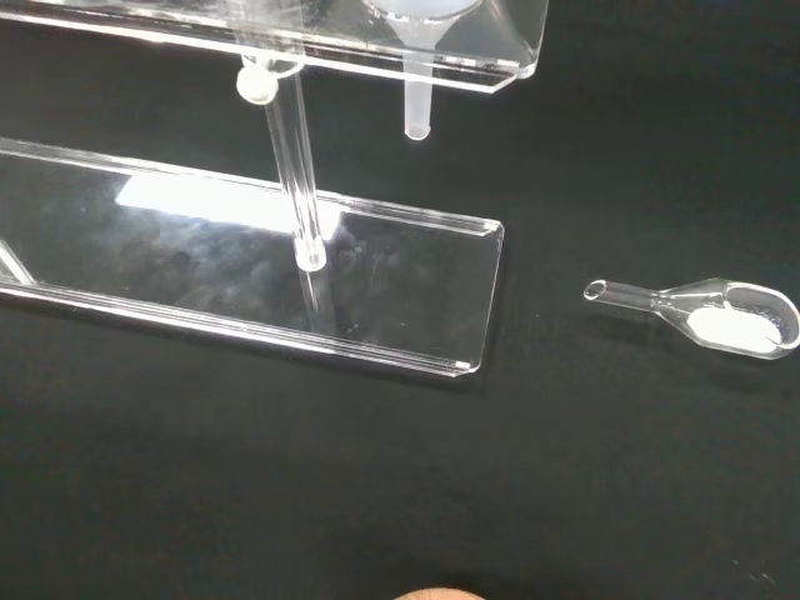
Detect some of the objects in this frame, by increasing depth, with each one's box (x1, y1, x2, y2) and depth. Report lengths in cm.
- white powder: [688, 308, 781, 354]; 38.8 cm
- clear glass scoop: [584, 279, 800, 360]; 38.8 cm
- clear acrylic stand: [0, 0, 546, 376]; 41.3 cm

